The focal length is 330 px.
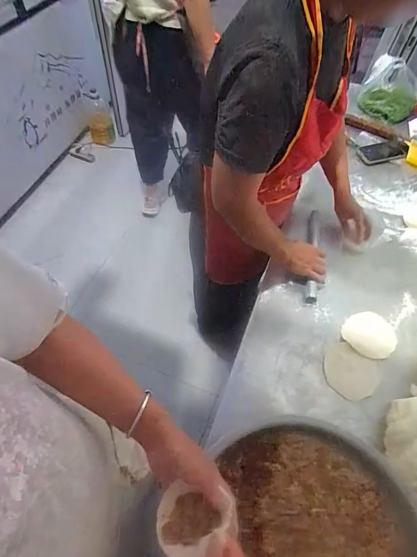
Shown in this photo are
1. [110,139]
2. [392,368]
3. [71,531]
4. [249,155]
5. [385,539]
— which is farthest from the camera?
[110,139]

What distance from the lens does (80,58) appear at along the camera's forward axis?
6.256 ft

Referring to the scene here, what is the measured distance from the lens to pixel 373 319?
784mm

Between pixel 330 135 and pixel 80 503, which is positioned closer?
pixel 80 503

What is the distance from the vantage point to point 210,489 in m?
0.413

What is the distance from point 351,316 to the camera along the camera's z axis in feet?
2.601

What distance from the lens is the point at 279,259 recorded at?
31.48 inches

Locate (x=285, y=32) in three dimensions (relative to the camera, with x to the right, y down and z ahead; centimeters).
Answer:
(11.3, -36.3, 47.9)

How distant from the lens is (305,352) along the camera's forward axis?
0.731m

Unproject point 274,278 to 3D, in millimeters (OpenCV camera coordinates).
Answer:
(170, -1, 834)

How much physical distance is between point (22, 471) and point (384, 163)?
4.051ft

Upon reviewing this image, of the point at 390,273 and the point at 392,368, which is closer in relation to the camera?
the point at 392,368

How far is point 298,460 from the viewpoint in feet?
1.782

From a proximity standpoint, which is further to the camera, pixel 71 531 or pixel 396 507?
pixel 396 507

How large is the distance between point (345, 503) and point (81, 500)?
1.334ft

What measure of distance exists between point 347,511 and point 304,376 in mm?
246

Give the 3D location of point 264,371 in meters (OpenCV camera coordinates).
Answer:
(0.122, 0.202, 0.708)

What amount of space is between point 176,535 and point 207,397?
0.981 metres

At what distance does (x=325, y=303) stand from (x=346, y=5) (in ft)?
1.903

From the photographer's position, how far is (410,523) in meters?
0.512

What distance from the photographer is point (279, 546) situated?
485 millimetres

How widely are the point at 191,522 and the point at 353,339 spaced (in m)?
0.517

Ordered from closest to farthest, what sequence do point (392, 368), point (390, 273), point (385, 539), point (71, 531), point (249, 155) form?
point (71, 531)
point (385, 539)
point (249, 155)
point (392, 368)
point (390, 273)
